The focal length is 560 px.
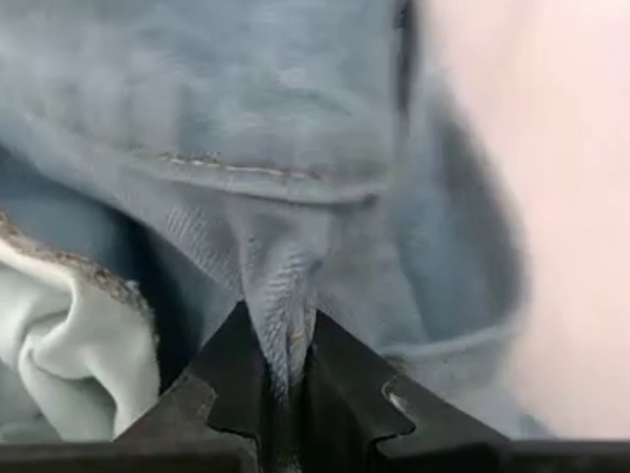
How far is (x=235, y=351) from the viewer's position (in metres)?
0.081

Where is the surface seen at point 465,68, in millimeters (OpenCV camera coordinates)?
(84, -96, 335)

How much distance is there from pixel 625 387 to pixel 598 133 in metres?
0.129

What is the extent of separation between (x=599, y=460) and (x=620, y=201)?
0.974 ft

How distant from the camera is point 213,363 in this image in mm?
77

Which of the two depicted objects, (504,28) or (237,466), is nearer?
(237,466)

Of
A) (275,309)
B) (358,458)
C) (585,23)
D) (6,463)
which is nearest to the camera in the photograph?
(6,463)

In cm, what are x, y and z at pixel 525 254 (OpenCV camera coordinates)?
(10.2, 0.9, 29.6)

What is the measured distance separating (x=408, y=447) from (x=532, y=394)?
238 mm

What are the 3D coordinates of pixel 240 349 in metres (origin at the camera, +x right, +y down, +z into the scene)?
(-0.011, 0.016, 0.081)

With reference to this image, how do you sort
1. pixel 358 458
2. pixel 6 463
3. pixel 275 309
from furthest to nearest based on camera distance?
pixel 275 309 → pixel 358 458 → pixel 6 463

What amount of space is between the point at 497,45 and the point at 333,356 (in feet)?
0.998

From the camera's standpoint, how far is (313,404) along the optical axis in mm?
80

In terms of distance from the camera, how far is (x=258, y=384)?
0.071 meters

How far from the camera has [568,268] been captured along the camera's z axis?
0.958 feet

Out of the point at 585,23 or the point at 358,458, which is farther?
the point at 585,23

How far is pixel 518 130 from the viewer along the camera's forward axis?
0.320 meters

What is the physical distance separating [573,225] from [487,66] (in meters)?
0.102

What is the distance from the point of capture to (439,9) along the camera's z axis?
350 millimetres

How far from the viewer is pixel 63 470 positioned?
3.3 centimetres

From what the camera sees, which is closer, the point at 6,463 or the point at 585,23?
the point at 6,463

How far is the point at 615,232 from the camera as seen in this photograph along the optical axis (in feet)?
0.974
